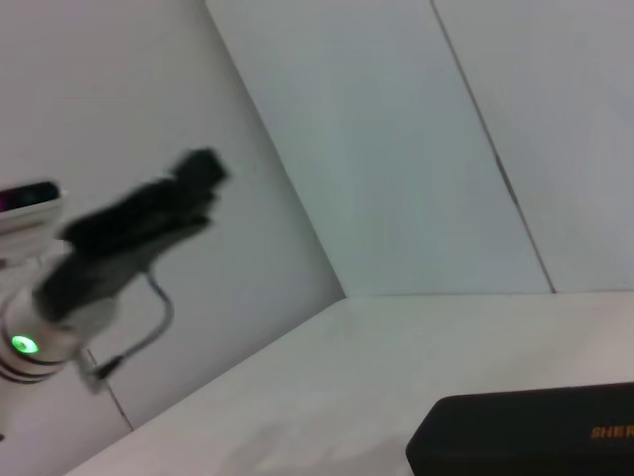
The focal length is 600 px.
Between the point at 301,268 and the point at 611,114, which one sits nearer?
the point at 611,114

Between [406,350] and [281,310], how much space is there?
30.3 centimetres

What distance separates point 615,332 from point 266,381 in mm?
403

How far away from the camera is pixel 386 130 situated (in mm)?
701

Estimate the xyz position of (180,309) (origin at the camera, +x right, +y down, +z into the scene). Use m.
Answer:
(-0.199, 0.097, 0.839)

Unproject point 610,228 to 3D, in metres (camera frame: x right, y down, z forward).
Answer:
(0.255, -0.010, 0.538)

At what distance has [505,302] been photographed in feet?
2.179

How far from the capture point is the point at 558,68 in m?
0.503

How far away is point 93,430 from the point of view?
781 mm

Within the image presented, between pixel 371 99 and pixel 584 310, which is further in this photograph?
pixel 371 99

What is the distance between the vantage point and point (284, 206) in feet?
3.014

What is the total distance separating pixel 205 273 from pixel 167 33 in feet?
1.104

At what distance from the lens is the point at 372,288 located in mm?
884

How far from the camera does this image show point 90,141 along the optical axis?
0.787m

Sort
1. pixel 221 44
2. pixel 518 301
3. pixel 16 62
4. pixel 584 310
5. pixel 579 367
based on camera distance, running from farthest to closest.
pixel 221 44, pixel 16 62, pixel 518 301, pixel 584 310, pixel 579 367

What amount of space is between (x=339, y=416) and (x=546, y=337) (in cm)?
20.2

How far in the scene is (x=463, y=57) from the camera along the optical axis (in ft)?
1.873

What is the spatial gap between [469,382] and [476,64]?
29.0 cm

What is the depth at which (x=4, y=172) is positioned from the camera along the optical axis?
74.0cm

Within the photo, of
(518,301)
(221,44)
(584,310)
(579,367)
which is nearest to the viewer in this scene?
(579,367)

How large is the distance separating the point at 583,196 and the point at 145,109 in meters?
0.568

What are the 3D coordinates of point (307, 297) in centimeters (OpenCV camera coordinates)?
(-2.5, 8.9, 93.4)
